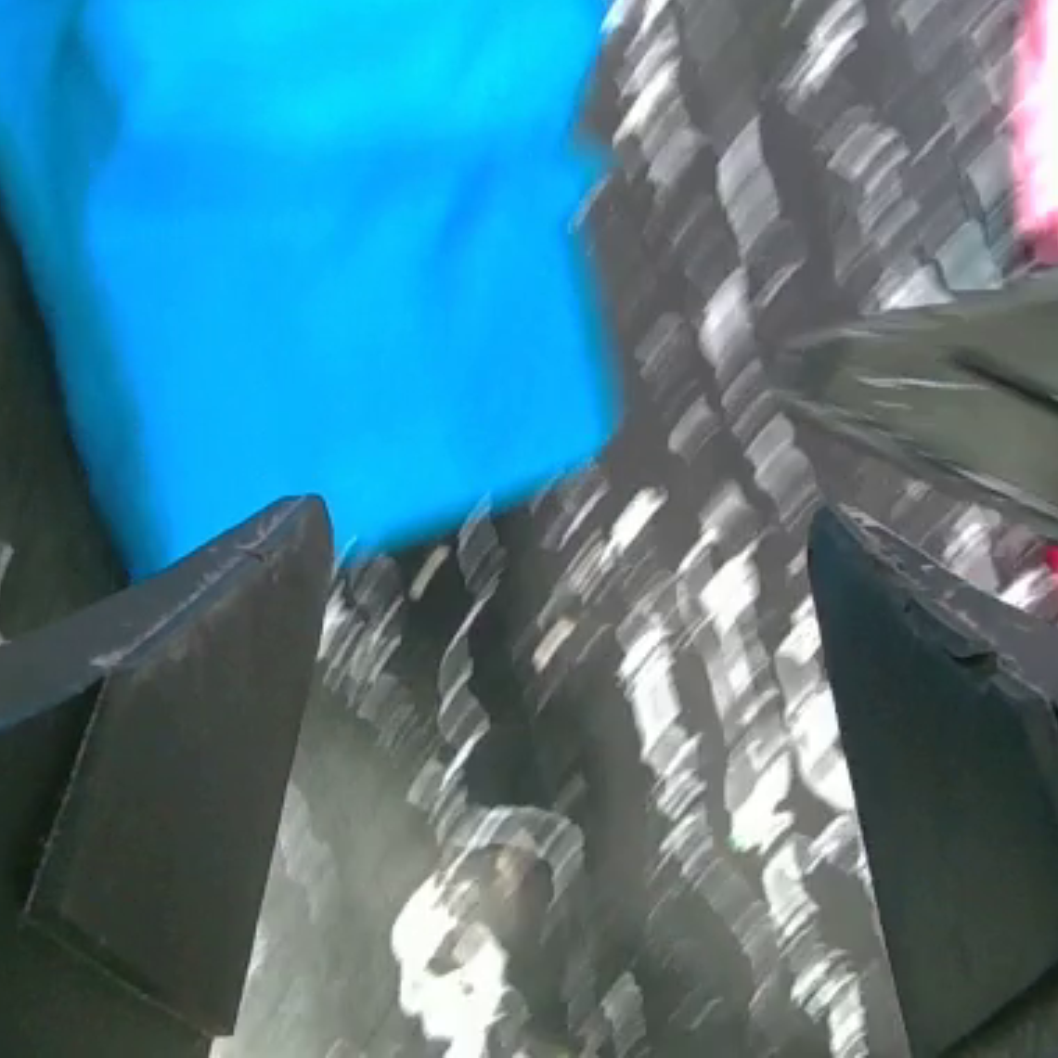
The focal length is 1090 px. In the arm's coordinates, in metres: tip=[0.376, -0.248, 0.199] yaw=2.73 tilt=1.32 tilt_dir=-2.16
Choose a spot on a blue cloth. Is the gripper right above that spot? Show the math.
Blue cloth: pixel (265, 84)
Spot straight below the gripper: (186, 687)
Gap right in the picture ~ -0.017 m (as if seen from straight overhead; perspective puts the point's pixel right of the landing spot)
Gap up in the picture ~ 0.154 m
Picture right, in the arm's axes = (cos(yaw), sin(yaw)) = (cos(2.73), sin(2.73)) = (-0.916, 0.400)
Picture up, in the arm's axes = (-sin(yaw), cos(yaw)) = (-0.400, -0.916)
Move = gap right * picture right + gap up * picture up = -0.017 * (-0.916, 0.400) + 0.154 * (-0.400, -0.916) = (-0.046, -0.148) m
New position = tip + move = (0.376, -0.248) + (-0.046, -0.148) = (0.330, -0.396) m
Distance to move = sqrt((-0.046)**2 + (-0.148)**2) = 0.155 m
Lined up (within 0.02 m)? 0.155 >= 0.02, so no
